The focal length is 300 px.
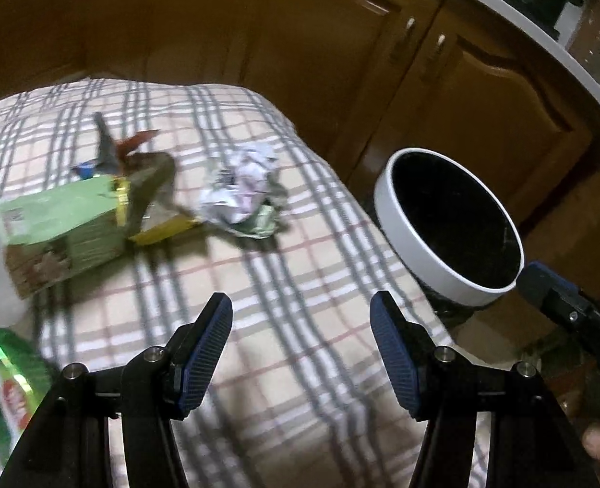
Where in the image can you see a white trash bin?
[414,252]

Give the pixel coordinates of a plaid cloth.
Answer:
[303, 252]

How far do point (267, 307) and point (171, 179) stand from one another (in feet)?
0.328

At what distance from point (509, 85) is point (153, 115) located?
2.082ft

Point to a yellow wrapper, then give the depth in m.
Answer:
(164, 233), 0.176 m

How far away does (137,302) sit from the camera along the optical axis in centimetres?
16.4

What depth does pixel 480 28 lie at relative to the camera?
0.383m

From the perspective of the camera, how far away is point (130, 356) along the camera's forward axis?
14.4 centimetres

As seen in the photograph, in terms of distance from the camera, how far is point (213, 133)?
270 mm

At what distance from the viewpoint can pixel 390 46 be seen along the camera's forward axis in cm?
50.0

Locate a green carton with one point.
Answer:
(57,233)

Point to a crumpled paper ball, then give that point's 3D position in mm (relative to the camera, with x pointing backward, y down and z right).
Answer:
[241, 190], at (-185, -34, -38)

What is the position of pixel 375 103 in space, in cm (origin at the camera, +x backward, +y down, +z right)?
(-60.8, -31.7, 17.3)

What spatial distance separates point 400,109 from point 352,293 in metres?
0.533

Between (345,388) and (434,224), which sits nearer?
(345,388)

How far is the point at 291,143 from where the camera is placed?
0.934ft

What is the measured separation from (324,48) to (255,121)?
1.408 ft

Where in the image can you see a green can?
[0, 377]

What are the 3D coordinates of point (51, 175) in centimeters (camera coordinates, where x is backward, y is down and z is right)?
(-18.5, -5.5, -21.6)

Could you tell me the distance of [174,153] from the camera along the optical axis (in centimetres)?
24.2

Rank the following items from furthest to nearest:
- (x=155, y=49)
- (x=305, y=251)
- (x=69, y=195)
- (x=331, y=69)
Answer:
1. (x=155, y=49)
2. (x=331, y=69)
3. (x=305, y=251)
4. (x=69, y=195)

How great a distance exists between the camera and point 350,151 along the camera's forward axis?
0.723 meters

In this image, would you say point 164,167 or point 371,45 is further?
point 371,45
